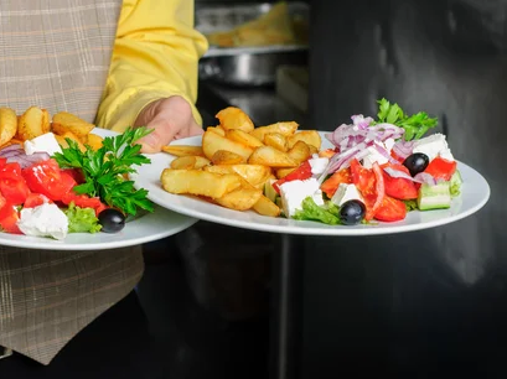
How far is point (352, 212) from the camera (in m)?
1.25
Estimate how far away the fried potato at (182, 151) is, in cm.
140.7
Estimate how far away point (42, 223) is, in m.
1.22
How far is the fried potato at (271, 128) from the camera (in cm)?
143.0
